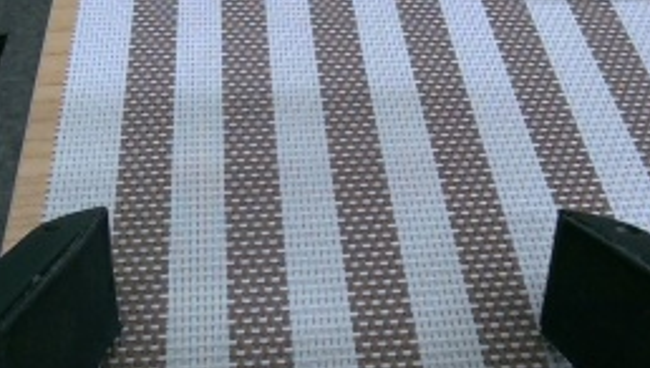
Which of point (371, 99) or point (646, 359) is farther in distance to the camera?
point (371, 99)

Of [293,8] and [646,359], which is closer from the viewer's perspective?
[646,359]

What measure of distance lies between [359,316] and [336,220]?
2.0 centimetres

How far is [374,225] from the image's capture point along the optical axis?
0.11m

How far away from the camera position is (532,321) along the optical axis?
0.10 metres

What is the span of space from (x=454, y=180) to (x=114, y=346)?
7.6cm

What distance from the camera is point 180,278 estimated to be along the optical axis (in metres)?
0.10

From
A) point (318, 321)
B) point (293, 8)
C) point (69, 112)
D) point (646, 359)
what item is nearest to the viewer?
point (646, 359)

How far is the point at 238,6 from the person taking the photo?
0.469 feet

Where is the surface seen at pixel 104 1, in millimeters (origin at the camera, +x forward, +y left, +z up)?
(141, 58, 48)

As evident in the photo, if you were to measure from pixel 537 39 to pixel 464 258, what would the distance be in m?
0.07

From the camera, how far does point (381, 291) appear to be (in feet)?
0.34

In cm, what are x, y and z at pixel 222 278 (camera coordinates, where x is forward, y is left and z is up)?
(10.3, 2.0, -1.8)

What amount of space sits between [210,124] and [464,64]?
0.206 feet

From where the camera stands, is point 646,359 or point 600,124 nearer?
point 646,359

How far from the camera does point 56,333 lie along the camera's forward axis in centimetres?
6.7

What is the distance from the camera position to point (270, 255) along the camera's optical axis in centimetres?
10.6

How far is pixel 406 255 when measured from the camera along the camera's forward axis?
4.26 inches

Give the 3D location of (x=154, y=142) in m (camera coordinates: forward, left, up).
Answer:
(0.119, 0.038, 0.009)

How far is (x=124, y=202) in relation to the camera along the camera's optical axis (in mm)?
110

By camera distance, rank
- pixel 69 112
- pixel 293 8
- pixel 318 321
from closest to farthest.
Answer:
pixel 318 321 → pixel 69 112 → pixel 293 8

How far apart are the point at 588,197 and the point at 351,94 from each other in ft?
0.18

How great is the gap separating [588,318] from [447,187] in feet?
0.14
